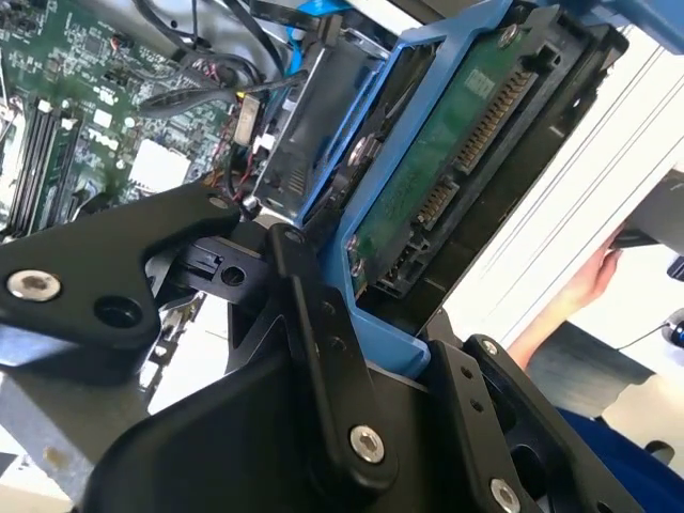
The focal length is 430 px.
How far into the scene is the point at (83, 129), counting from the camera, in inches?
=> approx. 15.3 in
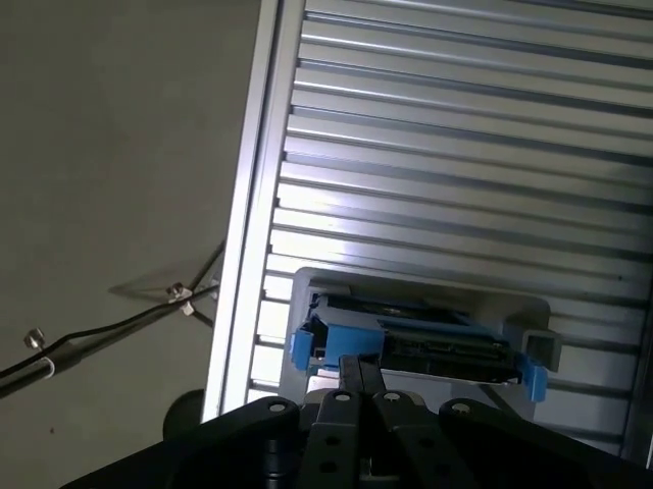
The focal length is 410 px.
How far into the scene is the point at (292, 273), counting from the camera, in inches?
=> approx. 13.6 in
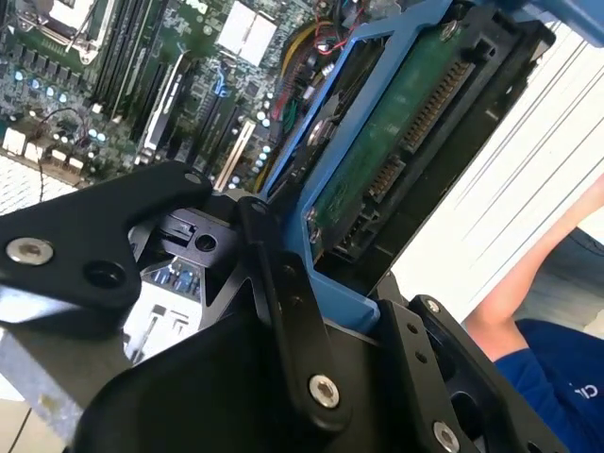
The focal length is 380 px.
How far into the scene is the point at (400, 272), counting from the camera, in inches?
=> approx. 21.1 in
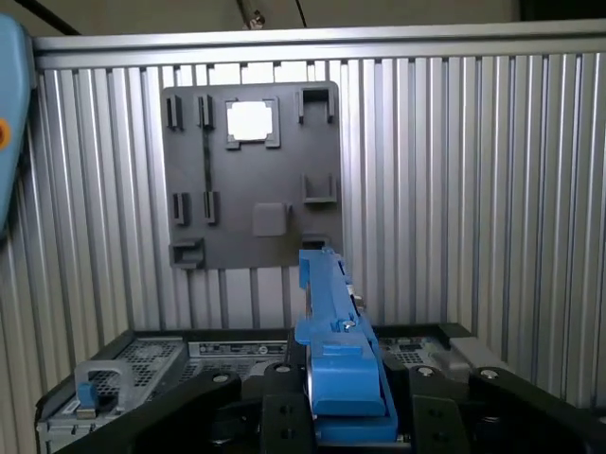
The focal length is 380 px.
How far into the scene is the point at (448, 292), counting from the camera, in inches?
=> approx. 18.2 in
